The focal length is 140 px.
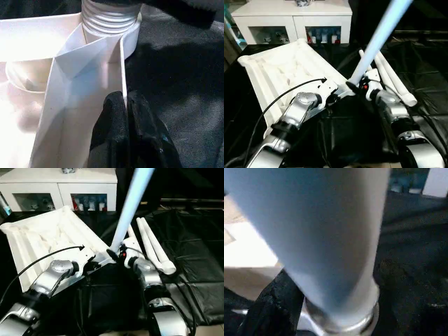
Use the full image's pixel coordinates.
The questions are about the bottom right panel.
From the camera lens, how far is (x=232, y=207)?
374 millimetres

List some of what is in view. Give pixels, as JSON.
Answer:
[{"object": "leg", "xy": [329, 228]}]

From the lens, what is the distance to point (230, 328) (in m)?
0.152

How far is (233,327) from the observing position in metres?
0.152
